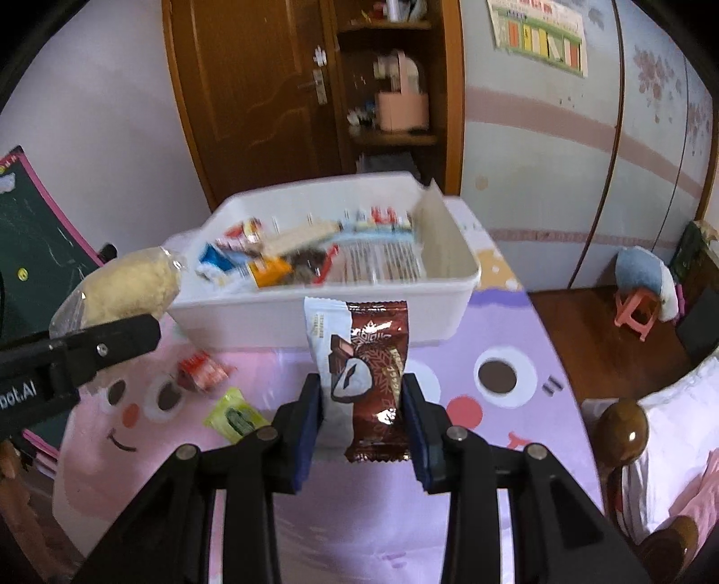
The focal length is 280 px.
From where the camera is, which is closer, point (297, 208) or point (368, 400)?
point (368, 400)

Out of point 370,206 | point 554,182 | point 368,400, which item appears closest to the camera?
point 368,400

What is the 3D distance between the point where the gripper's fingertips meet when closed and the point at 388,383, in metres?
0.023

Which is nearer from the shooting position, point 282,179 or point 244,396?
point 244,396

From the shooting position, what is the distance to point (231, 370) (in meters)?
0.263

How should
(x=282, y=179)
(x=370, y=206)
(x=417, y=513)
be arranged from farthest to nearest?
(x=282, y=179), (x=370, y=206), (x=417, y=513)

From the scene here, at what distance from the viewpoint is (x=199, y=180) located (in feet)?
4.253

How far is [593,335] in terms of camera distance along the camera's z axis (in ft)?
3.231

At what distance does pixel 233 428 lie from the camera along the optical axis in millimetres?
203

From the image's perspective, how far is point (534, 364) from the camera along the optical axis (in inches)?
9.11

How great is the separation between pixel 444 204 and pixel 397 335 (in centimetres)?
22.4

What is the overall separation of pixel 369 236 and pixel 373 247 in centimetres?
7.0

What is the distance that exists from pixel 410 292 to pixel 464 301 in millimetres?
50

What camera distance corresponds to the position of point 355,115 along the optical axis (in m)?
1.016

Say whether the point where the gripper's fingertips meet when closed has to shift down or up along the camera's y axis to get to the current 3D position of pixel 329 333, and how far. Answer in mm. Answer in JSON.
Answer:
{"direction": "up", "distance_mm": 25}

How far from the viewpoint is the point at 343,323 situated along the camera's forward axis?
0.127 metres

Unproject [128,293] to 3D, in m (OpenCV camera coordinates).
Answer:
(-0.110, -0.008, 0.096)

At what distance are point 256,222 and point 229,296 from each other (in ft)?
0.612

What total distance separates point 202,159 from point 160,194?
40.0 centimetres

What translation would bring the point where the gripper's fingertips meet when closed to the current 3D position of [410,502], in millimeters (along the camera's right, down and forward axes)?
(36, 107, 36)

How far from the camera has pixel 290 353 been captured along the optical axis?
27.2cm

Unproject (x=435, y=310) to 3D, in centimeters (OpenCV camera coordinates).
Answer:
(6.2, 0.1, 22.1)

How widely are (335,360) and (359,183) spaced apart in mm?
331

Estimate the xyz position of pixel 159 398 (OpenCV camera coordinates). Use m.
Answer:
(-0.231, 0.102, 0.241)

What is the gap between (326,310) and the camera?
131mm

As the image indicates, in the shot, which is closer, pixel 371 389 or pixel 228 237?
pixel 371 389

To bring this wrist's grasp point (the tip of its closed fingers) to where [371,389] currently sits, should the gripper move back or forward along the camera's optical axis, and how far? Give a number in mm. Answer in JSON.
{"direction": "back", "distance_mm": 22}
